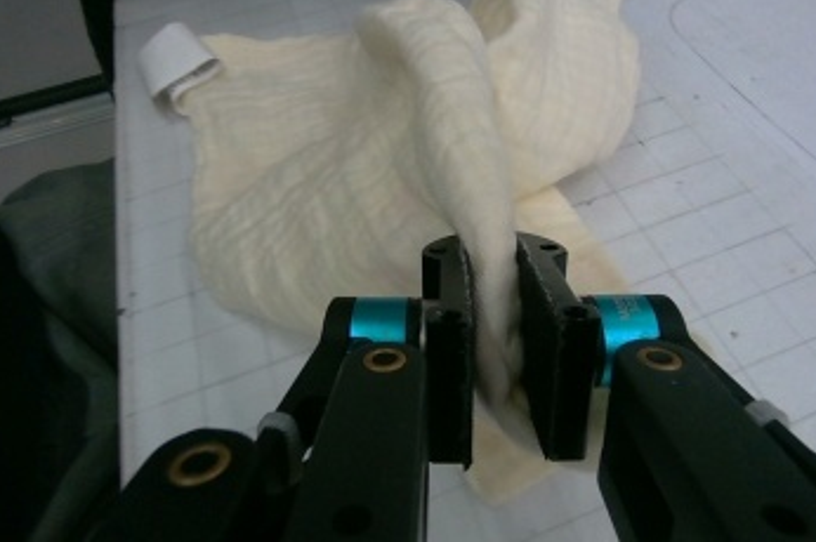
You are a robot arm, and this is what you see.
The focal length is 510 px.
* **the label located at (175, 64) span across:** 3.4 cm
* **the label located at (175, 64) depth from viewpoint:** 23.6 cm
